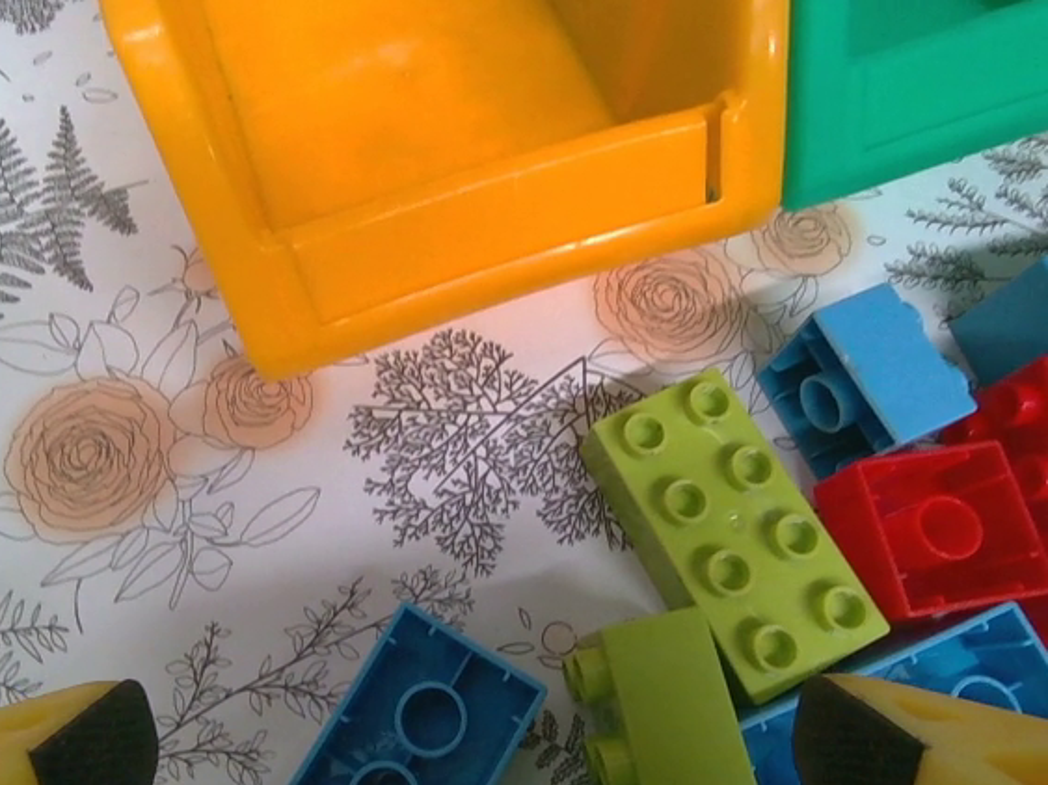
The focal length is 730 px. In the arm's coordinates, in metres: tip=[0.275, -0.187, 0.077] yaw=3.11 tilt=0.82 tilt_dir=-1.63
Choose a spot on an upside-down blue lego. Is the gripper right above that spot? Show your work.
Upside-down blue lego: at (388, 782)
Going straight down, the gripper lands at: (466, 718)
Error right in the image ≈ -0.015 m
Error up in the image ≈ -0.011 m
Image right, in the arm's axes = (cos(yaw), sin(yaw)) = (cos(3.11), sin(3.11)) = (-1.000, 0.032)
Image up, in the arm's axes = (-sin(yaw), cos(yaw)) = (-0.032, -1.000)
Move = error right · image right + error up · image up = -0.015 · (-1.000, 0.032) + (-0.011) · (-0.032, -1.000) = (0.015, 0.011) m
Goal = tip + move = (0.275, -0.187) + (0.015, 0.011) = (0.290, -0.176) m
Distance to move = √(0.015² + 0.011²) = 0.019 m
Lined up (within 0.02 m)? 0.019 < 0.02, so yes
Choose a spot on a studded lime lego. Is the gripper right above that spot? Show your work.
Studded lime lego: at (732, 531)
Going straight down, the gripper lands at: (466, 718)
Error right in the image ≈ 0.055 m
Error up in the image ≈ 0.034 m
Image right, in the arm's axes = (cos(yaw), sin(yaw)) = (cos(3.11), sin(3.11)) = (-1.000, 0.032)
Image up, in the arm's axes = (-sin(yaw), cos(yaw)) = (-0.032, -1.000)
Move = error right · image right + error up · image up = 0.055 · (-1.000, 0.032) + 0.034 · (-0.032, -1.000) = (-0.056, -0.032) m
Goal = tip + move = (0.275, -0.187) + (-0.056, -0.032) = (0.219, -0.219) m
Distance to move = √((-0.056)² + (-0.032)²) = 0.064 m
Lined up (within 0.02 m)? 0.064 ≥ 0.02, so no
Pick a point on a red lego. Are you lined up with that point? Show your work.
Red lego: at (946, 531)
Going straight down, the gripper lands at: (466, 718)
Error right in the image ≈ 0.098 m
Error up in the image ≈ 0.033 m
Image right, in the arm's axes = (cos(yaw), sin(yaw)) = (cos(3.11), sin(3.11)) = (-1.000, 0.032)
Image up, in the arm's axes = (-sin(yaw), cos(yaw)) = (-0.032, -1.000)
Move = error right · image right + error up · image up = 0.098 · (-1.000, 0.032) + 0.033 · (-0.032, -1.000) = (-0.099, -0.030) m
Goal = tip + move = (0.275, -0.187) + (-0.099, -0.030) = (0.176, -0.217) m
Distance to move = √((-0.099)² + (-0.030)²) = 0.103 m
Lined up (within 0.02 m)? 0.103 ≥ 0.02, so no
